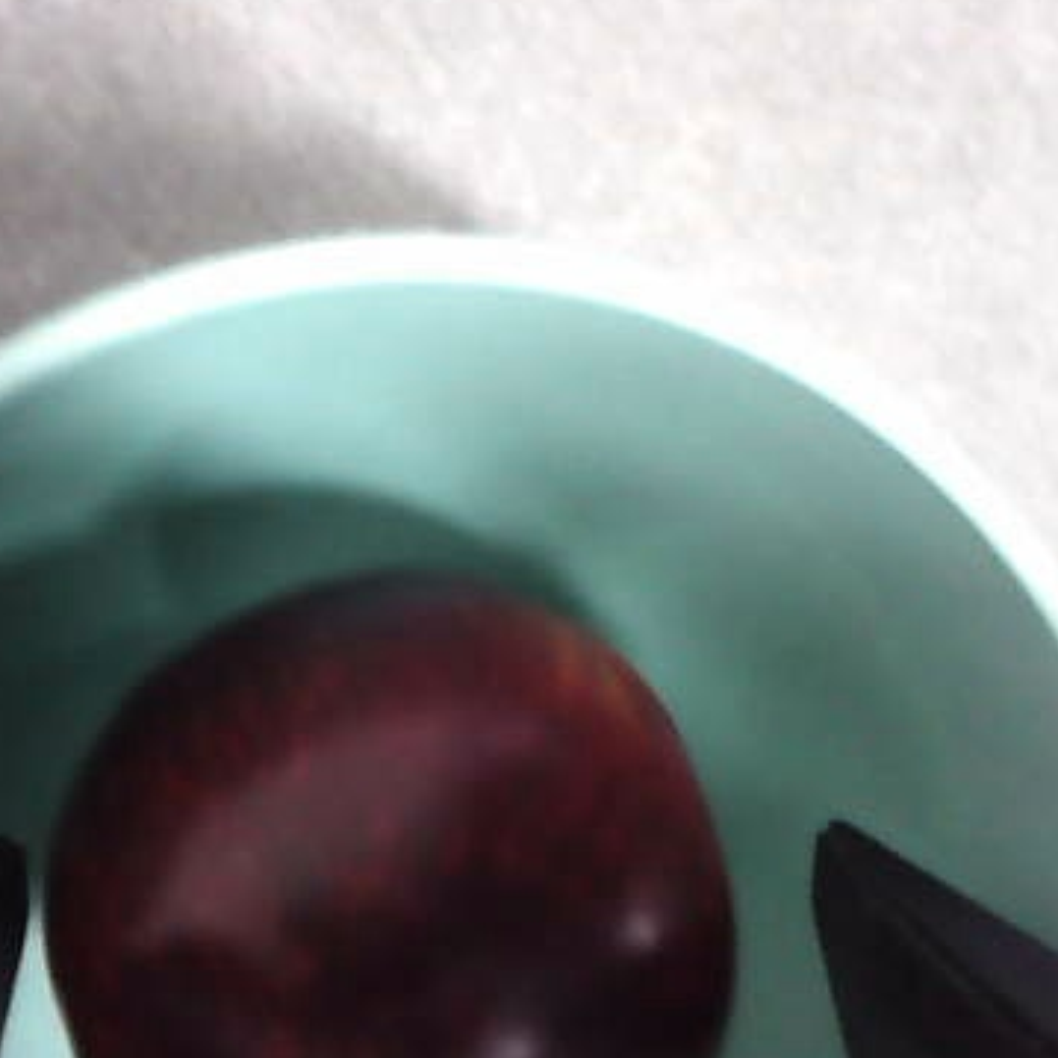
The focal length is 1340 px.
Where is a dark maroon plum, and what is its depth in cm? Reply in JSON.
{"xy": [390, 918], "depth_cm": 10.0}
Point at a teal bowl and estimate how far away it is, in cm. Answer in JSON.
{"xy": [434, 399], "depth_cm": 12.5}
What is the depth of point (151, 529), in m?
0.136
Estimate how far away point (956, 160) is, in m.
0.169
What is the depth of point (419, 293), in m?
0.100
